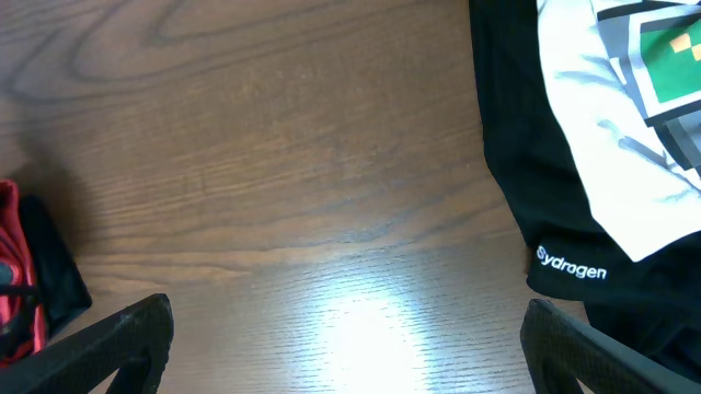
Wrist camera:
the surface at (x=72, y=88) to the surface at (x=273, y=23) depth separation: 6.1 cm
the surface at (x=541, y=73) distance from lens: 24.7 cm
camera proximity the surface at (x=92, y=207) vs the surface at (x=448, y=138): The surface at (x=448, y=138)
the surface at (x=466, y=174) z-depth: 28.8 cm
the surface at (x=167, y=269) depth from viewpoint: 37.1 cm
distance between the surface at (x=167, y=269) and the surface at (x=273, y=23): 26.7 cm
